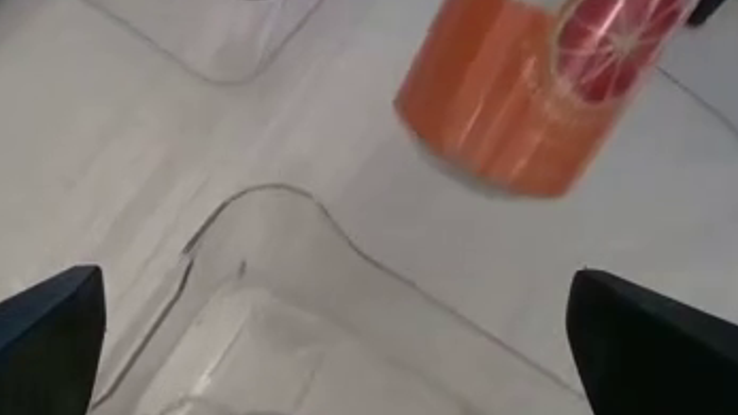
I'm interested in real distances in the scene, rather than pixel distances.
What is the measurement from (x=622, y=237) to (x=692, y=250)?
4.6 cm

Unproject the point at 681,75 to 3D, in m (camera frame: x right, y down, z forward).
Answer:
(0.211, -0.091, 0.510)

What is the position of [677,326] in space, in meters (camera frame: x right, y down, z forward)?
(0.036, 0.014, 0.089)

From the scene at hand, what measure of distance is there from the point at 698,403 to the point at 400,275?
318 mm

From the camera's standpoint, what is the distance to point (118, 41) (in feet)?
1.314

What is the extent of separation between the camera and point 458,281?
16.19 inches

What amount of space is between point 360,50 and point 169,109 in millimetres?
131

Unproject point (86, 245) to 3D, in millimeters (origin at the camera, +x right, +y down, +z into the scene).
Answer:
(-153, 21, 355)

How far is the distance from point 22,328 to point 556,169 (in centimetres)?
15.1

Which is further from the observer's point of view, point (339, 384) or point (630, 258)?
point (630, 258)

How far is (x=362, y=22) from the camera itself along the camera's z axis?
0.455 metres

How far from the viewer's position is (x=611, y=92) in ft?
0.621

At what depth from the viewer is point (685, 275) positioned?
1.492ft

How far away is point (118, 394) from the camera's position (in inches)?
13.25

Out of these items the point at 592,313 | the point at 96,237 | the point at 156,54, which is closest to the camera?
the point at 592,313

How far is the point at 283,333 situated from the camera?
1.220ft

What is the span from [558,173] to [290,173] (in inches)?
9.02

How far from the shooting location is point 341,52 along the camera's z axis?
0.441 metres

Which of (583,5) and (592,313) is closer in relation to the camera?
(592,313)

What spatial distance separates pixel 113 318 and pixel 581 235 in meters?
0.280

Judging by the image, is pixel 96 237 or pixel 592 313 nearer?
pixel 592 313

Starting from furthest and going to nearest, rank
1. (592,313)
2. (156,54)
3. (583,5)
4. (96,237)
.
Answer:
(156,54) → (96,237) → (583,5) → (592,313)

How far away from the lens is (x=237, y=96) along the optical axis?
1.346ft
